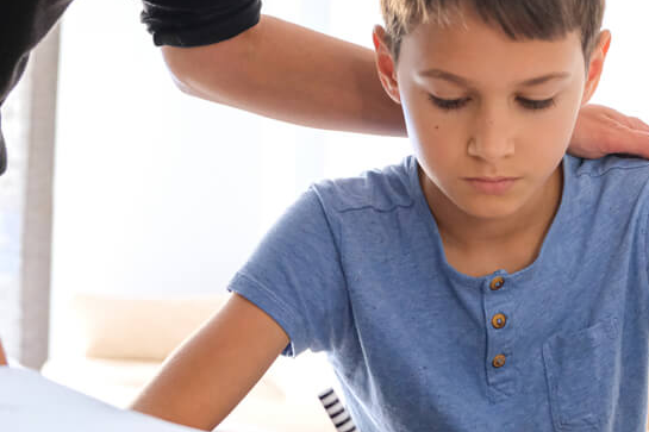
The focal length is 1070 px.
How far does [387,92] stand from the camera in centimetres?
116

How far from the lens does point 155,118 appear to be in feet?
16.4

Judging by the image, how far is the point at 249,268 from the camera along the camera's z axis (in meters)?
1.14

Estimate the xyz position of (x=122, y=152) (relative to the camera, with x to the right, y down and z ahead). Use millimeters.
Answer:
(-954, -297, 5014)

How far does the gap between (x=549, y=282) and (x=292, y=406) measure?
240 cm

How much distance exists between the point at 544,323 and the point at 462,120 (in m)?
0.25

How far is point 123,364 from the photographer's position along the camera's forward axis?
424 cm

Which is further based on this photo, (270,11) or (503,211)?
(270,11)

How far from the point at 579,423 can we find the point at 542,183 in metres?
0.25

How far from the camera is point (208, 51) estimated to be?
1.10 m

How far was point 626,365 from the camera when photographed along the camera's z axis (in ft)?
3.80

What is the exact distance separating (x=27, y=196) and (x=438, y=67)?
4.36 m

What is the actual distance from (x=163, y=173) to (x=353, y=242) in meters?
3.94

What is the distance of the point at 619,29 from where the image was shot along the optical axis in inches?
125

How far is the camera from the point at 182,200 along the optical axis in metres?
5.02

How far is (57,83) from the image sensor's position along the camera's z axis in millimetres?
5204

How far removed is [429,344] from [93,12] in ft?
13.8

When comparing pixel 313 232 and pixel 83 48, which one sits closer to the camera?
pixel 313 232

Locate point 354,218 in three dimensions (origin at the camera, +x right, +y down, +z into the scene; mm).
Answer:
(33, 3, 1186)

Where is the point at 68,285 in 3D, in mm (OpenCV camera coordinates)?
(-1213, 326, 4999)

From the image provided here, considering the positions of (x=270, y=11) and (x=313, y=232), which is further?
(x=270, y=11)
